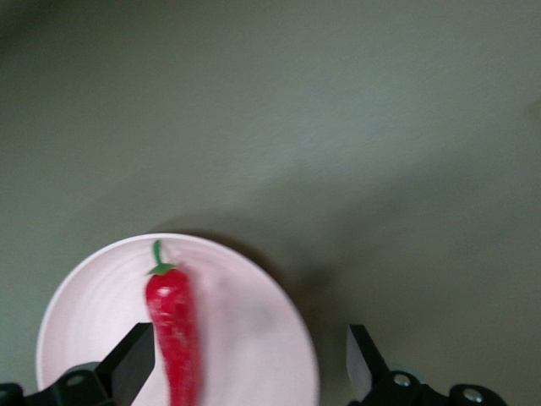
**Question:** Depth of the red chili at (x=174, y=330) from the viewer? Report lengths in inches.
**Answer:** The red chili at (x=174, y=330) sits about 8.6 in away.

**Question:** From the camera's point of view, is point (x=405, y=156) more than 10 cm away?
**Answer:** Yes

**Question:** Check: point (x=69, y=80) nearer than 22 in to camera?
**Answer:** Yes

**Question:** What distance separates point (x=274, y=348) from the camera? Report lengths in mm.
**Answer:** Estimated at 232 mm.

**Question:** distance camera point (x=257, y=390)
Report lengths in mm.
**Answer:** About 238 mm.

